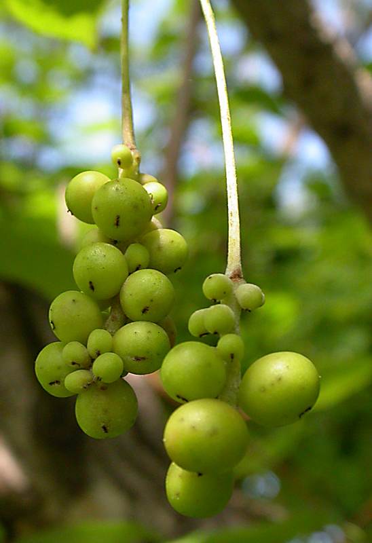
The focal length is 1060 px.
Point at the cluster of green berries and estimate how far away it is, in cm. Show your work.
Position in the image: (106, 283)
Endpoints: (92, 436), (129, 148)
Span in pixels = √((129 − 92)² + (436 − 148)²) = 290 px
Actual span ≈ 3.8 cm
Depth = focal length × actual span ÷ span in pixels = 1060 × 3.8 ÷ 290 = 13.9 cm
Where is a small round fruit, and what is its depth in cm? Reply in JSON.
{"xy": [206, 436], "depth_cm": 12.1}
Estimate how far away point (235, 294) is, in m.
0.13
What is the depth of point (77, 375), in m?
0.14
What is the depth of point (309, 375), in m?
0.13
